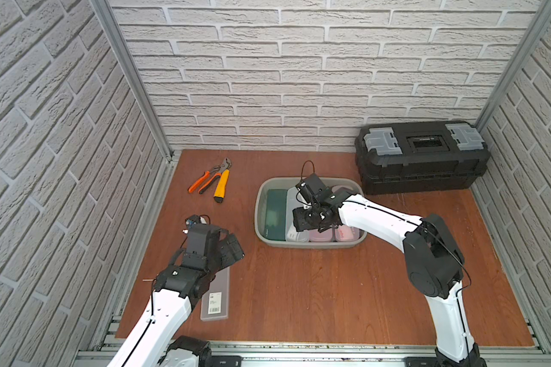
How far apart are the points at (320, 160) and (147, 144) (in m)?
0.648
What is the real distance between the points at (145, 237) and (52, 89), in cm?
51.9
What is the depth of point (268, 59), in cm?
96.8
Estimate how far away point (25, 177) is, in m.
0.612
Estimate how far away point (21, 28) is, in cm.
59.7
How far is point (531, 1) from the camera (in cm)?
83.6
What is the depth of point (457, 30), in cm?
90.3
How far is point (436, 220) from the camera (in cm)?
56.4
